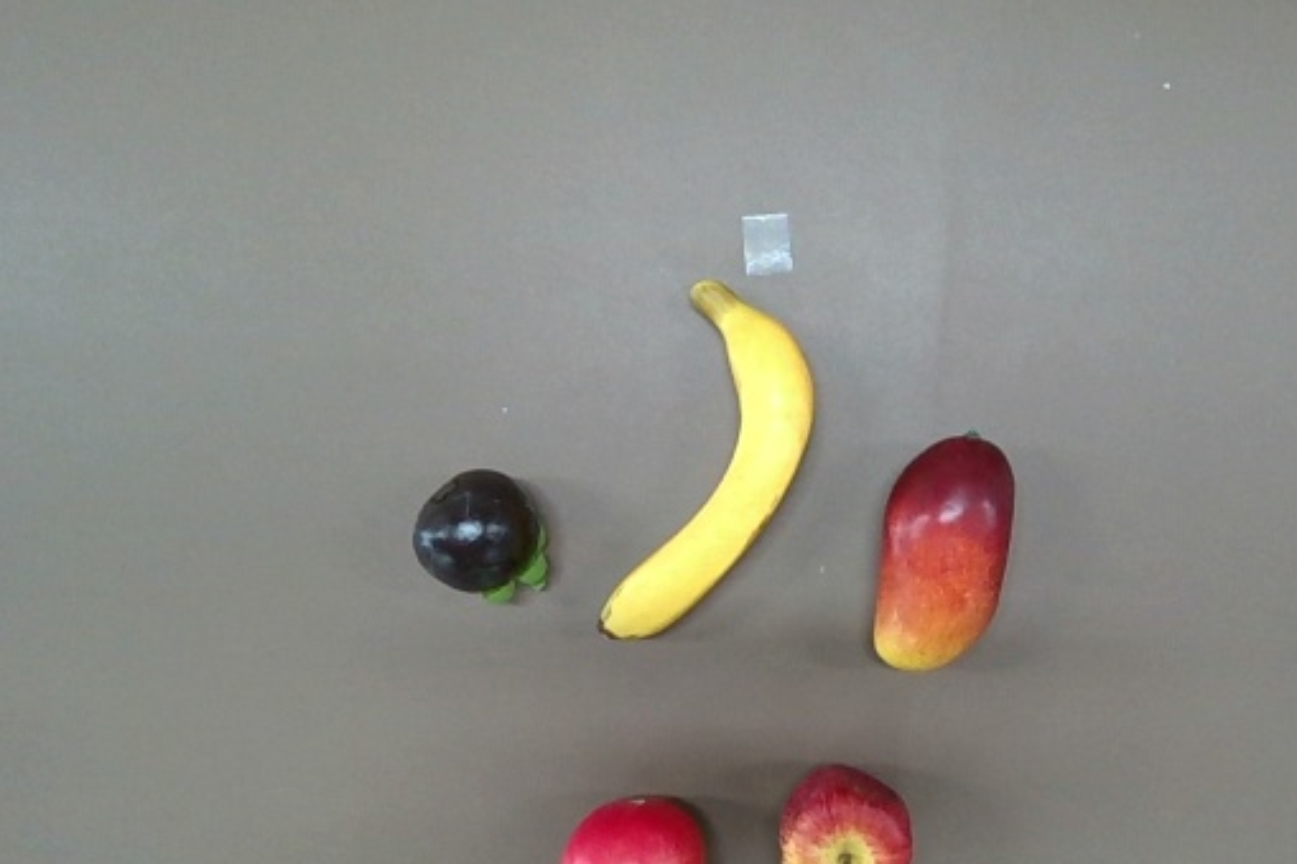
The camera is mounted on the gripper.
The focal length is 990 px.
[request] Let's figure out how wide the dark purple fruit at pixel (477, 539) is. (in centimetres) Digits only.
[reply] 6.2
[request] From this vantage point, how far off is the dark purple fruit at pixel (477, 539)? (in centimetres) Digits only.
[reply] 48.4
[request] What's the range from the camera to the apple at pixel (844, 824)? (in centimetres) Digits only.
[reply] 48.9
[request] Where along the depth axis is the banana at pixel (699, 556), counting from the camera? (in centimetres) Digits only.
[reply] 49.8
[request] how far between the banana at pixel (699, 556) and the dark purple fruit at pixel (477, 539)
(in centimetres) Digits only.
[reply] 10.9
